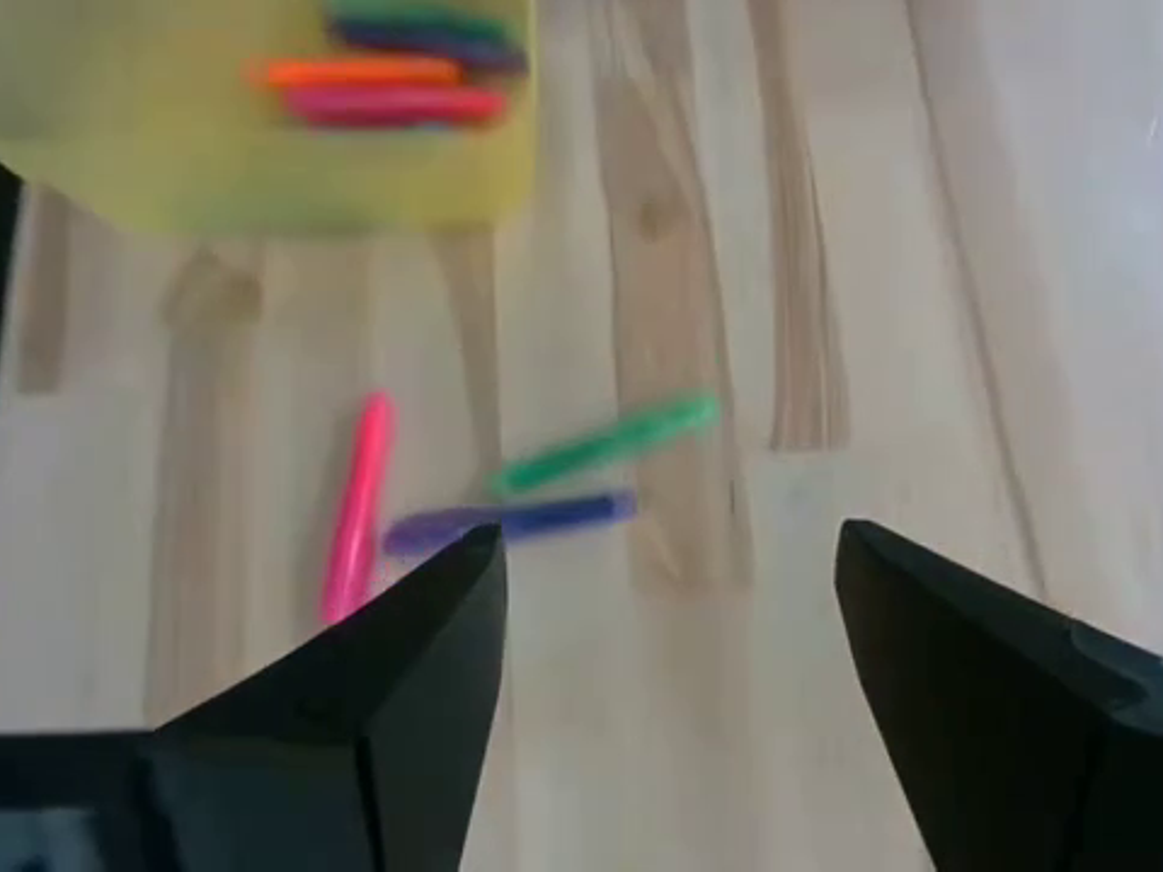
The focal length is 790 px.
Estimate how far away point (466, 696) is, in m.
0.083
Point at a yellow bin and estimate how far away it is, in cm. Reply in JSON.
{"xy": [110, 95], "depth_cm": 31.3}
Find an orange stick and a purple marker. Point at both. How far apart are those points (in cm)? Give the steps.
Orange stick: pixel (379, 69), depth ≈ 32.1 cm
Purple marker: pixel (560, 519), depth ≈ 28.1 cm
Gap in the image plane ≈ 19.5 cm
Depth gap = 32.1 − 28.1 = 4.0 cm
Straight-line distance = √(gap in the image plane² + depth gap²) = √(19.5² + 4.0²) = 19.9 cm
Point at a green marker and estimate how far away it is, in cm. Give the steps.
Pixel: (662, 422)
Opposite edges: (491, 491), (717, 402)
Apparent size = √((717 − 491)² + (491 − 402)²) = 243 px
Actual size ≈ 8.9 cm
Distance = focal length × actual size ÷ apparent size = 790 × 8.9 ÷ 243 = 28.9 cm
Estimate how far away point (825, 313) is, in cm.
30.7
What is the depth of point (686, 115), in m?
0.330
